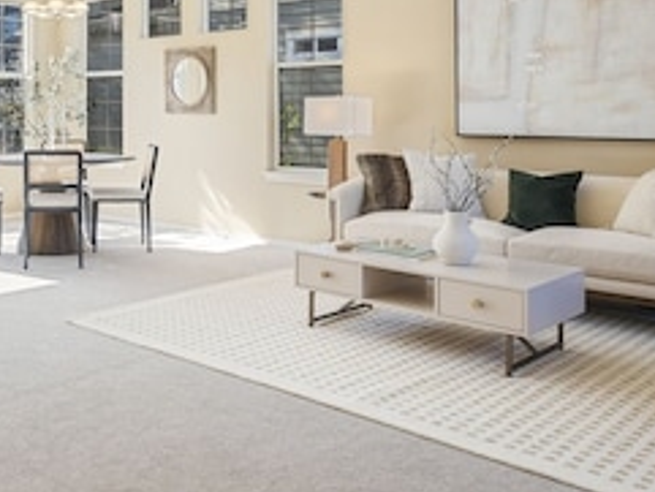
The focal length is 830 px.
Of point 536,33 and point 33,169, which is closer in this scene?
point 536,33

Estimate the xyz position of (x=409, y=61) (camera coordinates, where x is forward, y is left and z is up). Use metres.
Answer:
(6.62, -0.60, 1.44)

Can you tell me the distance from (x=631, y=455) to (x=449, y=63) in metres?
3.72

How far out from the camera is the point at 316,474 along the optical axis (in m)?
2.94

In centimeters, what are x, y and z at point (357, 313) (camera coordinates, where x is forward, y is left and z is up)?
(508, -13, -37)

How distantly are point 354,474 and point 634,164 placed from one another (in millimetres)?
3656

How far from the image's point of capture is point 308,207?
7.35 metres

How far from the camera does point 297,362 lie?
4.10m

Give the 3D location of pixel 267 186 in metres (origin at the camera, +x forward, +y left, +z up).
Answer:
(7.56, 0.55, 0.54)

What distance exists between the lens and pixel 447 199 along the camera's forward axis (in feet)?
19.4

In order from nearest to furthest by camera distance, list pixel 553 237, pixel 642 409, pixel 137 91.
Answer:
pixel 642 409, pixel 553 237, pixel 137 91

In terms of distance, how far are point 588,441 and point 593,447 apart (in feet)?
0.17

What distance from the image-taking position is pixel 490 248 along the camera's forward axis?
5.35 meters

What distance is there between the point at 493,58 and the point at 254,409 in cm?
364

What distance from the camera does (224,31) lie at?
25.0ft

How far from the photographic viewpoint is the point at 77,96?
8695 mm

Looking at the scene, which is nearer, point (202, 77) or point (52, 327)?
point (52, 327)

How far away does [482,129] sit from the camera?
248 inches

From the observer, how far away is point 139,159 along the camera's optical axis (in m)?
8.15

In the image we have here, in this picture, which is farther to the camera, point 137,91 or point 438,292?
point 137,91

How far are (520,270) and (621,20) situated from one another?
7.25ft

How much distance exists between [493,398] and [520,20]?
314cm

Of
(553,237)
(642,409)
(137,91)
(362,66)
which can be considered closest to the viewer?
(642,409)
